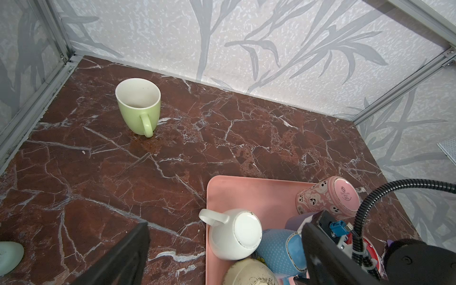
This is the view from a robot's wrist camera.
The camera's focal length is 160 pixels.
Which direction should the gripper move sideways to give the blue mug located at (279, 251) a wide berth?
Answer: Left
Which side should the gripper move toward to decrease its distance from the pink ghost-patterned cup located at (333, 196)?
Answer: Right
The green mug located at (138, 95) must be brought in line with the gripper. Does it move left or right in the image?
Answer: Right
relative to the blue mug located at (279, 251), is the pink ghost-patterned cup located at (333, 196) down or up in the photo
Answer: Up
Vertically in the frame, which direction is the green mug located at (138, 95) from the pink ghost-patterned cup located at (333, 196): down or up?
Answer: Up
